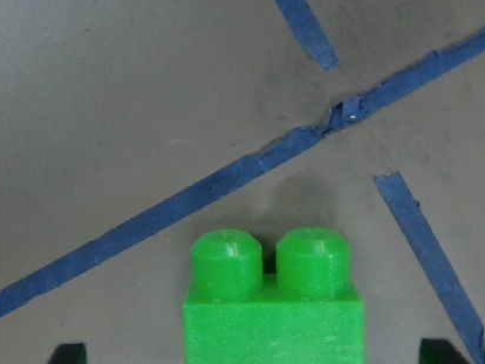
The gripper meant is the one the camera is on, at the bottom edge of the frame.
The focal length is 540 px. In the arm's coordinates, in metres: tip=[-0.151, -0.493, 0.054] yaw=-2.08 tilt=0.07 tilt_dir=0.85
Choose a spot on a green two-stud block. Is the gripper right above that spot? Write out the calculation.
Green two-stud block: pixel (279, 338)
Spot straight below the gripper: (251, 322)
Gap right in the image ≈ 0.009 m
Gap up in the image ≈ -0.005 m
Image right, in the arm's axes = (cos(yaw), sin(yaw)) = (cos(-2.08), sin(-2.08)) = (-0.487, -0.873)
Image up, in the arm's axes = (-sin(yaw), cos(yaw)) = (0.873, -0.487)
Move = gap right × image right + gap up × image up = 0.009 × (-0.487, -0.873) + (-0.005) × (0.873, -0.487) = (-0.009, -0.005) m
Target = tip + move = (-0.151, -0.493) + (-0.009, -0.005) = (-0.160, -0.498) m
Length of the move = √((-0.009)² + (-0.005)²) = 0.010 m
Lined up (within 0.02 m)? 0.010 < 0.02, so yes
